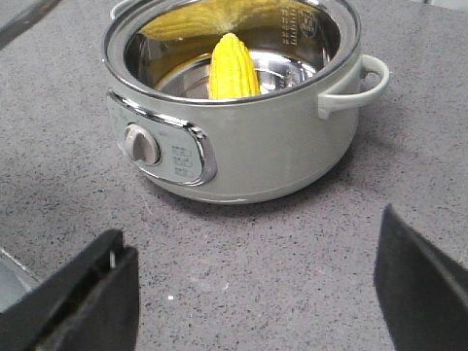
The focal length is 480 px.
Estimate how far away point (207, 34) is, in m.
0.55
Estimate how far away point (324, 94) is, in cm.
37.8
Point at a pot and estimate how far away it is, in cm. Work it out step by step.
Location: (257, 148)
Edges: (110, 114), (380, 60)
Apparent span = sqrt((380 - 110)**2 + (114 - 60)**2) = 275 px
Real span ~ 24.0 cm
Depth = focal length * real span / apparent span = 480 * 24.0 / 275 = 41.9 cm
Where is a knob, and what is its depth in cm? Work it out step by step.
Location: (140, 143)
Edges: (125, 137), (160, 155)
Apparent span = sqrt((160 - 125)**2 + (155 - 137)**2) = 39 px
Real span ~ 3.5 cm
Depth = focal length * real span / apparent span = 480 * 3.5 / 39 = 43.1 cm
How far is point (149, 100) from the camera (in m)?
0.38
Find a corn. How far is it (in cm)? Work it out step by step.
Location: (233, 72)
Edges: (210, 66), (253, 64)
Apparent span = sqrt((253 - 210)**2 + (66 - 64)**2) = 43 px
Real span ~ 4.5 cm
Depth = focal length * real span / apparent span = 480 * 4.5 / 43 = 50.2 cm
